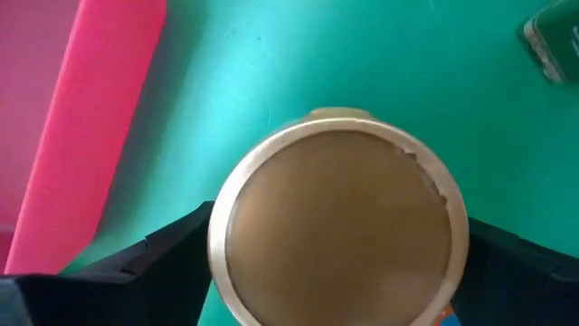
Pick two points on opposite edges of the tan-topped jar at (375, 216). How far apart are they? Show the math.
Real size ≈ 6.5 cm
Edge pixels: (211, 216), (466, 216)
Size in pixels = 466 − 211 = 255 px
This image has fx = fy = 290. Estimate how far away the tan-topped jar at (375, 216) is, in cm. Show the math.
Distance = focal length × real size ÷ size in pixels = 290 × 6.5 ÷ 255 = 7.4 cm
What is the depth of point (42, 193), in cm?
11.5
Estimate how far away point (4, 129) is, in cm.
16.7
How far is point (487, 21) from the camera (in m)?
0.16
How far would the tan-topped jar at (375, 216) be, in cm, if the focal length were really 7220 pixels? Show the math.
Distance = focal length × real size ÷ size in pixels = 7220 × 6.5 ÷ 255 = 184.0 cm
